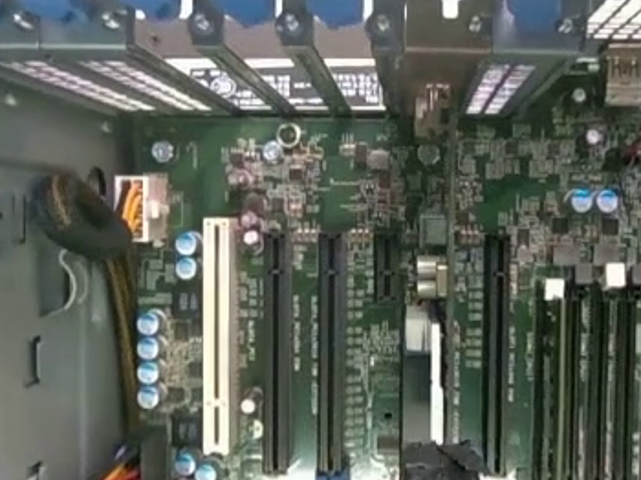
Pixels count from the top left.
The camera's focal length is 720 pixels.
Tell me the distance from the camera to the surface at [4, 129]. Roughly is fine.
8 inches
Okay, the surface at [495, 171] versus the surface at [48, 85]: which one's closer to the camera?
the surface at [48, 85]
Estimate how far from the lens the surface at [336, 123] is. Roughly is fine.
11 inches
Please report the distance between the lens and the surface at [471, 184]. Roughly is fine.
10 inches
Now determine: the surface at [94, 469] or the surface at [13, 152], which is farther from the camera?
the surface at [94, 469]
